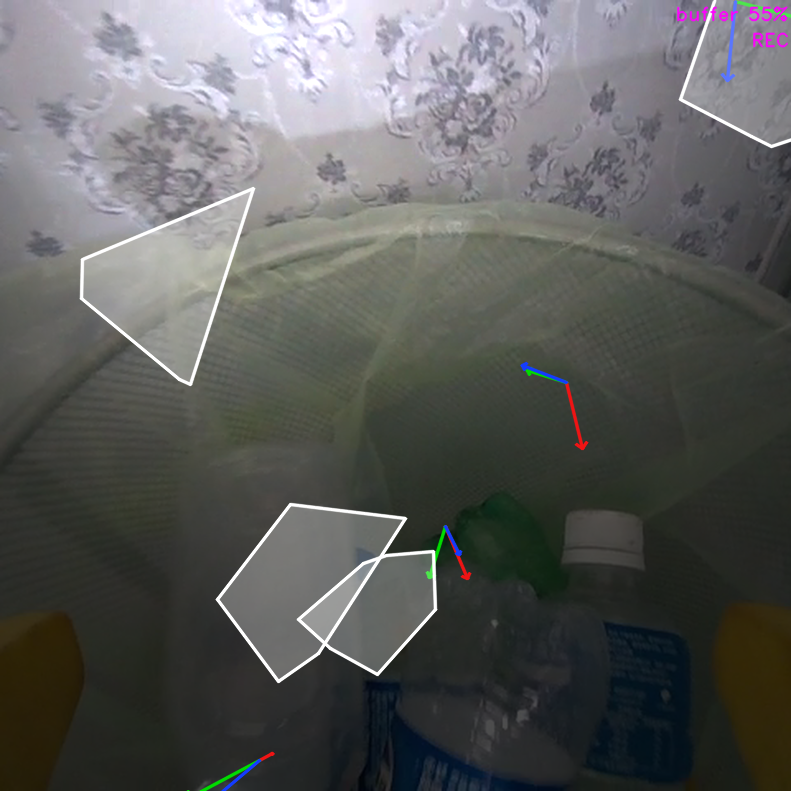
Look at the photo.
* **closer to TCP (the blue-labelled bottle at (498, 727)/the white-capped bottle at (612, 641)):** The blue-labelled bottle
